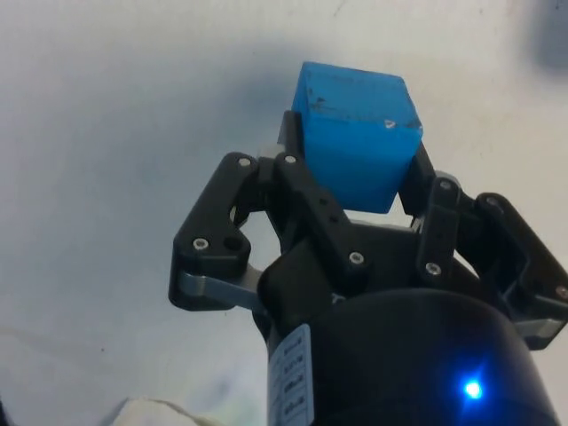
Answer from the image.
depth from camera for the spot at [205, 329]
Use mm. roughly 512 millimeters
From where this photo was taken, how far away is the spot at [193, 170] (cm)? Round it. roughly 39 centimeters
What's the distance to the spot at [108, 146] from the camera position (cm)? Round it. roughly 37 centimeters
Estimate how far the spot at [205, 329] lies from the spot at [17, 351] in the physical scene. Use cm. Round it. roughly 18 centimeters
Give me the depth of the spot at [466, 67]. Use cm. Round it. roughly 34 centimeters
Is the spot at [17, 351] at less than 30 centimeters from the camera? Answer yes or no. no
